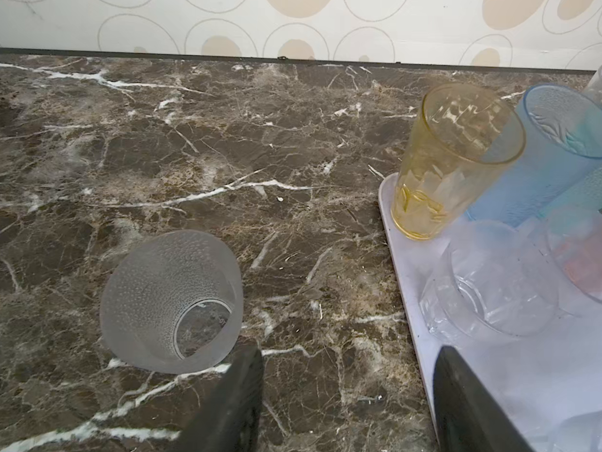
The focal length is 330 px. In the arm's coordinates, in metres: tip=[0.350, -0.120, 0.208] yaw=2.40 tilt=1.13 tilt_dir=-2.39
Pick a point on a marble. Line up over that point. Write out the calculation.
Marble: pixel (67, 156)
Going straight down, the gripper lands at: (303, 422)
Gap right in the picture: about -0.264 m
Gap up in the picture: about 0.215 m
Picture right, in the arm's axes = (cos(yaw), sin(yaw)) = (cos(2.40), sin(2.40)) = (-0.737, 0.675)
Picture up, in the arm's axes = (-sin(yaw), cos(yaw)) = (-0.675, -0.737)
Move = gap right * picture right + gap up * picture up = -0.264 * (-0.737, 0.675) + 0.215 * (-0.675, -0.737) = (0.049, -0.337) m
Goal = tip + move = (0.350, -0.120) + (0.049, -0.337) = (0.399, -0.457) m
Distance to move = sqrt(0.049^2 + (-0.337)^2) = 0.341 m
Already lined up (within 0.02 m)? 0.341 >= 0.02, so no
